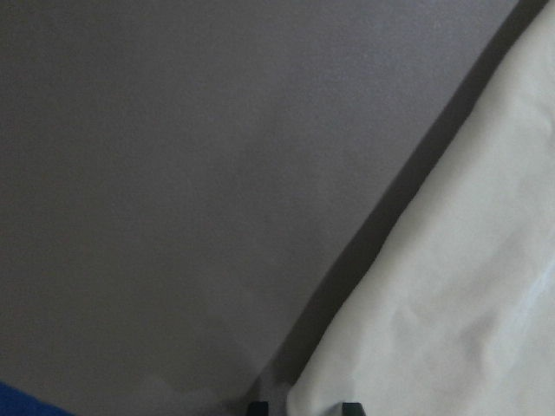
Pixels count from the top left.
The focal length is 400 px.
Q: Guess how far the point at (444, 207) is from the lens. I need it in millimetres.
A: Maybe 152 millimetres.
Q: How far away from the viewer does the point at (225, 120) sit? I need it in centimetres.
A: Estimated at 12.7 centimetres.
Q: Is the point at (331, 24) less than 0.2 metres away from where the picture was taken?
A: yes
